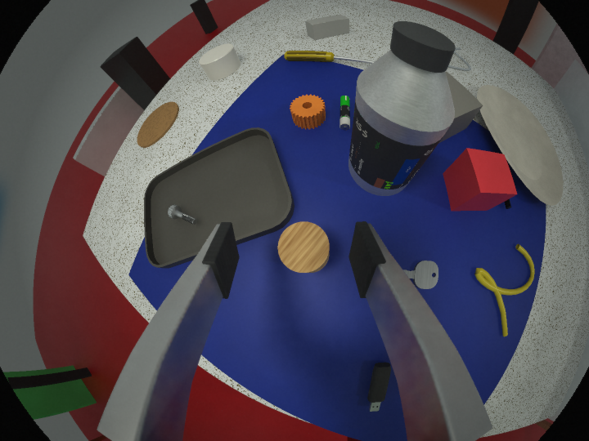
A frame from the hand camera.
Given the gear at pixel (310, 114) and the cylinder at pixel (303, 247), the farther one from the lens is the gear.
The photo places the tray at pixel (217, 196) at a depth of 18.9 cm.
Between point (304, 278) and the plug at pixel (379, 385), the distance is 11.1 cm.
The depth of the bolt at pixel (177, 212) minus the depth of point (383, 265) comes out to 10.7 cm.
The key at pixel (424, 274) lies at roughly 13.9 cm from the camera.
